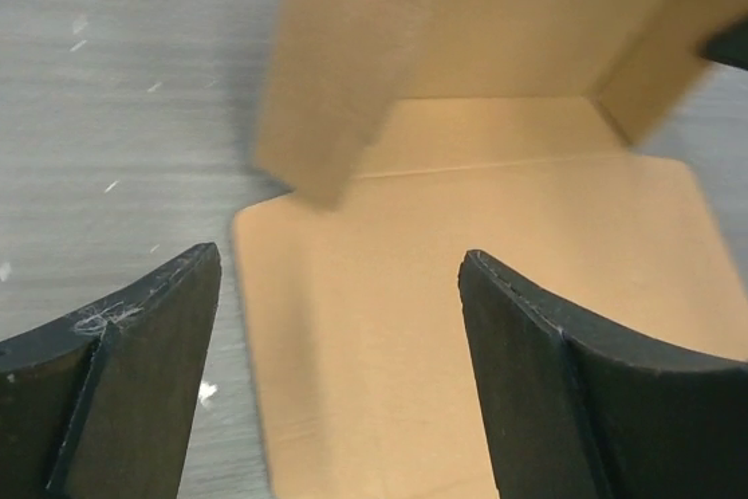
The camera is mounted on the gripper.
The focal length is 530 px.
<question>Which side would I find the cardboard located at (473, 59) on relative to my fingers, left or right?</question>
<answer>The cardboard located at (473, 59)? right.</answer>
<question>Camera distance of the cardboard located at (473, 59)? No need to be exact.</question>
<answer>Estimated at 363 mm.</answer>
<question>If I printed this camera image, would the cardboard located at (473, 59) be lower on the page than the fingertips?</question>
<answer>No.</answer>
